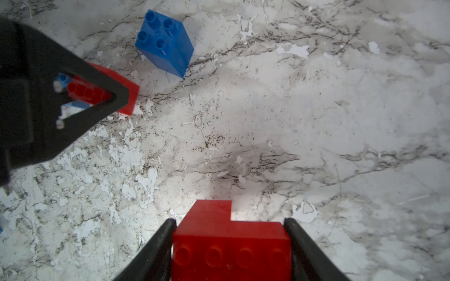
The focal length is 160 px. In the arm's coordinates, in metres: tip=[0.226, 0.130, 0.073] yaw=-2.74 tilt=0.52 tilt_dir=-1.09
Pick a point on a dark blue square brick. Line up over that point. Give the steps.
Dark blue square brick: pixel (163, 42)
Going straight down, the gripper lands at: (227, 229)
Offset right in the picture ≈ -0.055 m
Offset up in the picture ≈ 0.127 m
Picture right, in the arm's axes = (cos(yaw), sin(yaw)) = (cos(-2.74), sin(-2.74)) = (-0.920, -0.391)
Picture up, in the arm's axes = (-sin(yaw), cos(yaw)) = (0.391, -0.920)
Move = offset right · picture right + offset up · picture up = -0.055 · (-0.920, -0.391) + 0.127 · (0.391, -0.920) = (0.100, -0.095) m
Target = tip + move = (0.226, 0.130) + (0.100, -0.095) = (0.326, 0.035) m
Length of the move = √(0.100² + (-0.095)²) = 0.138 m
Lined up before the move (within 0.02 m)? 0.138 ≥ 0.02, so no
